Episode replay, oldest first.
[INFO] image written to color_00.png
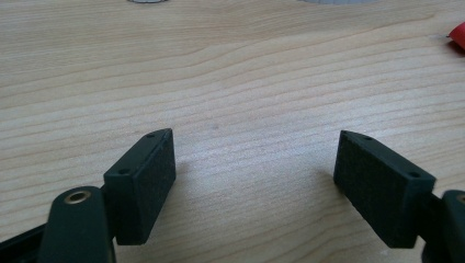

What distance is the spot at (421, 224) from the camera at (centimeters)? 6.9cm.
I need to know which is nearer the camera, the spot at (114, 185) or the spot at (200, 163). The spot at (114, 185).
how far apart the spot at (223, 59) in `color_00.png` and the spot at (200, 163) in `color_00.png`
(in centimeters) 8.5cm.
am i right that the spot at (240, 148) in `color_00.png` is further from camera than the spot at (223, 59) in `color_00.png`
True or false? False.
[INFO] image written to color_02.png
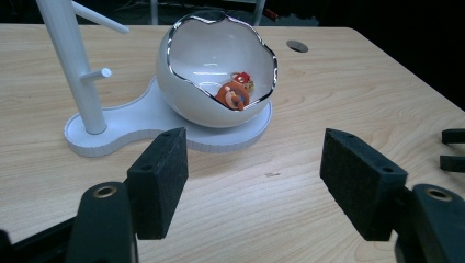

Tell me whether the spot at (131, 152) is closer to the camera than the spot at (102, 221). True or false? False.
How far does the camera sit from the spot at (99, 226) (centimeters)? 5.4cm.
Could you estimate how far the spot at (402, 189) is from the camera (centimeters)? 7.0cm.
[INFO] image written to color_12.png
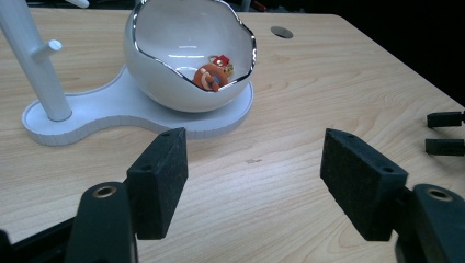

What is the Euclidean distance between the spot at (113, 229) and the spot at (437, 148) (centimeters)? 50.0cm.
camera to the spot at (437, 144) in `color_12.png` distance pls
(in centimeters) 39.2cm.
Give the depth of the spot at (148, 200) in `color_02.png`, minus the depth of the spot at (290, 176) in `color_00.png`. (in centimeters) -7.0cm.
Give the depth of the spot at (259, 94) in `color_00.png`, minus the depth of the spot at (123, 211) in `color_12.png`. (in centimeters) 11.1cm.
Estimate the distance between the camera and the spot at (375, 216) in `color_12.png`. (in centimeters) 7.3cm.
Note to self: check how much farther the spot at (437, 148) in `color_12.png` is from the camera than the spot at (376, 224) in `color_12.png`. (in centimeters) 31.9cm.
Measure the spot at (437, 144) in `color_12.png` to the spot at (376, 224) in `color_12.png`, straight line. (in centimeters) 43.4cm.
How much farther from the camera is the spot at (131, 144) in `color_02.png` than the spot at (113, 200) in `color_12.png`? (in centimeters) 27.8cm.
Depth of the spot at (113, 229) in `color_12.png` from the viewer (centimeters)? 5.3cm.
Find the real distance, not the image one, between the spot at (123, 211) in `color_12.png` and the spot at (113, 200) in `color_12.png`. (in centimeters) 0.6cm.
